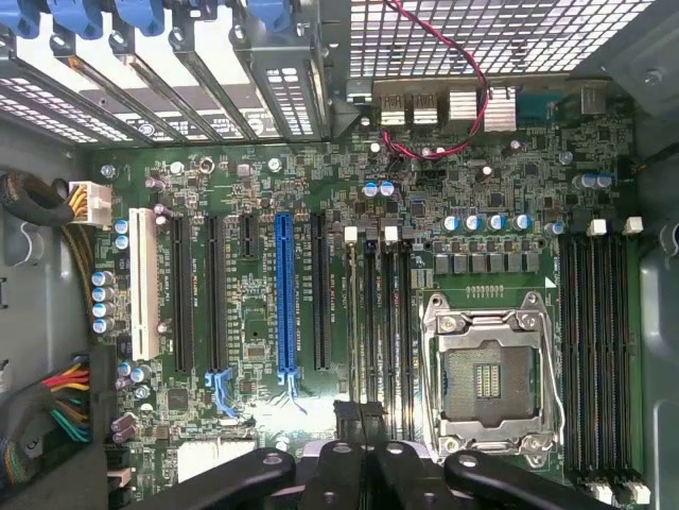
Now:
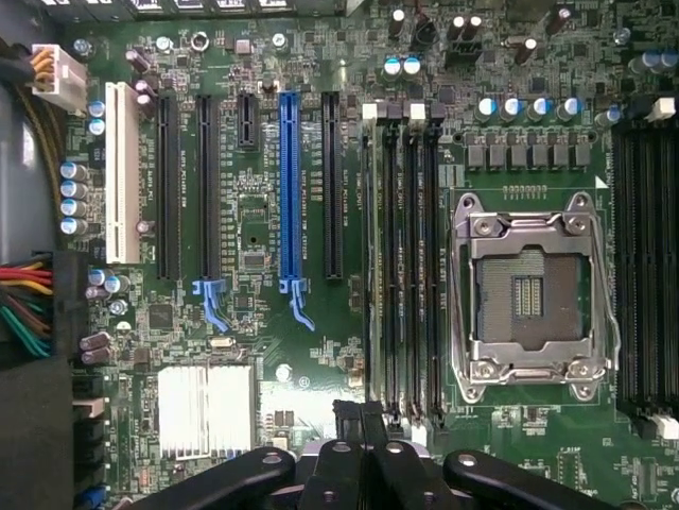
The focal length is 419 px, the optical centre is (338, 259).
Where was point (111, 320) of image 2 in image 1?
[136, 402]
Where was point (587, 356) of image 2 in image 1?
[537, 432]
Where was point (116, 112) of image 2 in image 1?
[138, 232]
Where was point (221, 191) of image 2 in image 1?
[227, 293]
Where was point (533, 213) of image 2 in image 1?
[491, 310]
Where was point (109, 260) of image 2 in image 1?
[135, 358]
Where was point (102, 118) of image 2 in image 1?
[126, 234]
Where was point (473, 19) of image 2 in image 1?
[438, 149]
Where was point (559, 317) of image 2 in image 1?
[514, 398]
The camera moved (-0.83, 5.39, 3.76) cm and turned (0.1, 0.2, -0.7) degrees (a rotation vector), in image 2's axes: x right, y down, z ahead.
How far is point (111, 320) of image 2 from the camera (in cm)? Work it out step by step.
Same point in image 1: (136, 402)
Lens distortion: small
Corrected for the turn = (136, 402) rotated by (-0.1, -0.2, 0.7) degrees = (132, 401)
Disparity in y = 401 - 320 = 81 px
Pixels from centre = 401 - 259 = 142 px
Depth = (focal length · move down - pixels from centre · move ahead) / disparity = (419 · 5.39 - 142 · 3.76) / 81 = (2258.41 - 533.92) / 81 = 1724.49 / 81 = 21.3 cm
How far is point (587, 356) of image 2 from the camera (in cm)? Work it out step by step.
Same point in image 1: (537, 432)
Lens distortion: small
Corrected for the turn = (537, 432) rotated by (-0.1, -0.2, 0.7) degrees = (533, 435)
Disparity in y = 435 - 356 = 79 px
Pixels from centre = 435 - 259 = 176 px
Depth = (focal length · move down - pixels from centre · move ahead) / disparity = (419 · 5.39 - 176 · 3.76) / 79 = (2258.41 - 661.76) / 79 = 1596.65 / 79 = 20.2 cm
